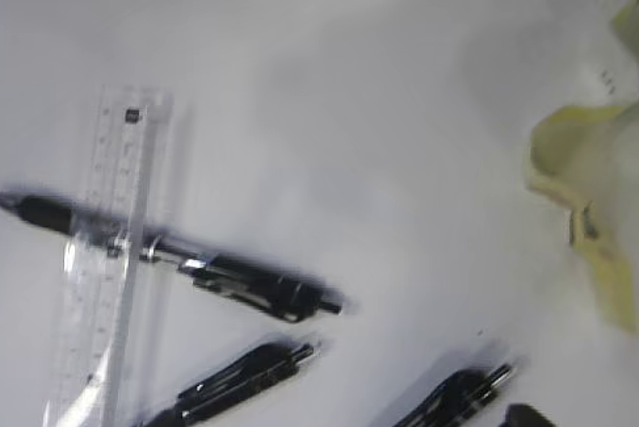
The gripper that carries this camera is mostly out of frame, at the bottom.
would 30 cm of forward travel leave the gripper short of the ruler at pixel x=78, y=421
Nope.
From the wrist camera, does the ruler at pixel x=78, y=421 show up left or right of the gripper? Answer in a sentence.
To reach the ruler at pixel x=78, y=421, the hand has to go left.
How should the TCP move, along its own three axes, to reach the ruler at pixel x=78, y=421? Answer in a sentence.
The fingertips will meet the ruler at pixel x=78, y=421 after a gripper-frame move of 10.6 cm left, 8.7 cm down and 12.5 cm forward.
